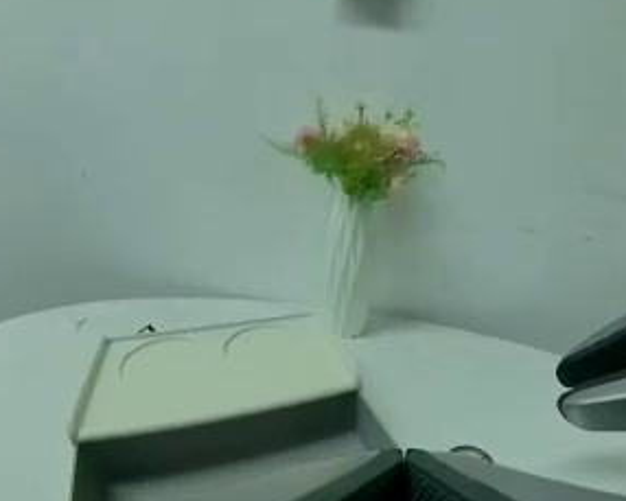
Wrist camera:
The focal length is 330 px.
(1) The box near 222,388 — depth? Give it in m. Round it.
Solution: 0.28 meters
(2) The spot at 176,394 — depth? Give it in m. Round it.
Solution: 0.27 meters
(3) The spot at 215,329 — depth? Give it in m. Round it.
Solution: 0.37 meters
(4) The spot at 340,68 — depth? Give it in m. Round it.
Solution: 0.47 meters
(5) The spot at 530,340 — depth? Give it in m. Round it.
Solution: 0.51 meters
(6) The spot at 362,436 — depth? Give it in m. Round it.
Solution: 0.28 meters
